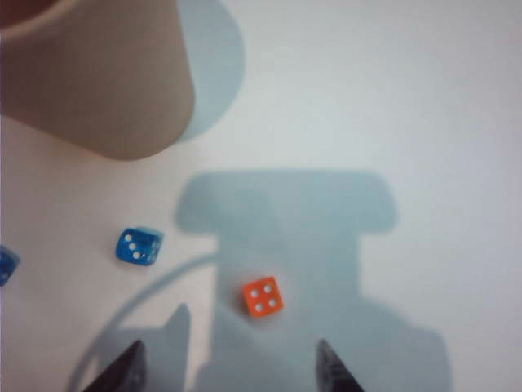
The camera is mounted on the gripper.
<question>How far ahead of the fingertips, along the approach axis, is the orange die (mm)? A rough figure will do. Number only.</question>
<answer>31</answer>
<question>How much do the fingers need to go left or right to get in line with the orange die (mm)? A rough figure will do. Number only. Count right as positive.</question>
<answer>7</answer>
